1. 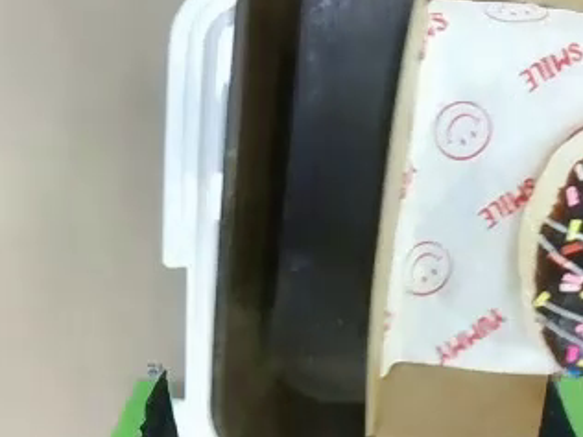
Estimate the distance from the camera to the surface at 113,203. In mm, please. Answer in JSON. {"answer_mm": 427}
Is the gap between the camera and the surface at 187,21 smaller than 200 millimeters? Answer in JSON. {"answer": false}
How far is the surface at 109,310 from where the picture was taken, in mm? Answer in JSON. {"answer_mm": 448}
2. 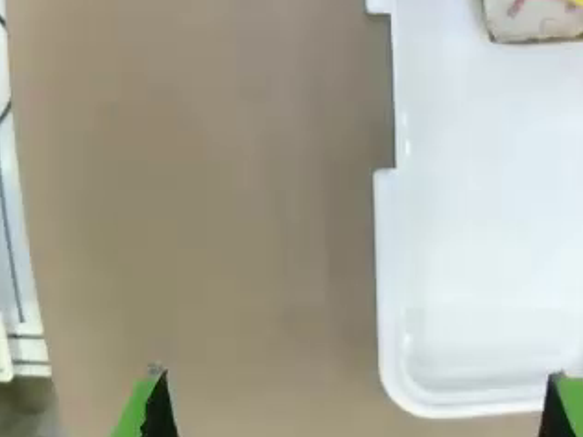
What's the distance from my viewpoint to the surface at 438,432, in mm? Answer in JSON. {"answer_mm": 493}
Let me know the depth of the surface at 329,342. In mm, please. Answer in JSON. {"answer_mm": 478}
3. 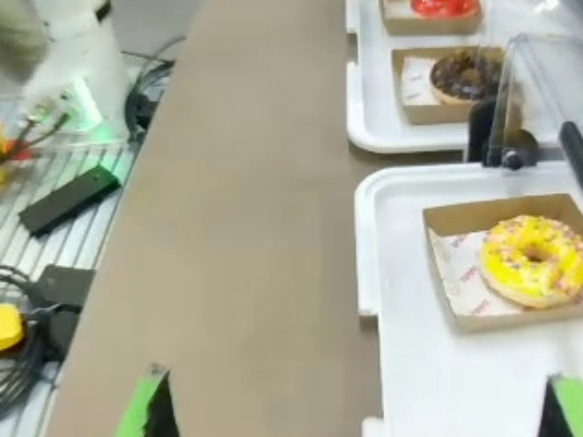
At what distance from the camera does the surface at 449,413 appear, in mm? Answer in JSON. {"answer_mm": 465}
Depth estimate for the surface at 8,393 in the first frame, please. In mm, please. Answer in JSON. {"answer_mm": 468}
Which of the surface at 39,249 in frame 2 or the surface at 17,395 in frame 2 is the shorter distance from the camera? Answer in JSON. {"answer": "surface at 39,249 in frame 2"}
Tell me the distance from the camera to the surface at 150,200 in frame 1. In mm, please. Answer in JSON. {"answer_mm": 426}
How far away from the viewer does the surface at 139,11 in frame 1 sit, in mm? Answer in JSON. {"answer_mm": 392}
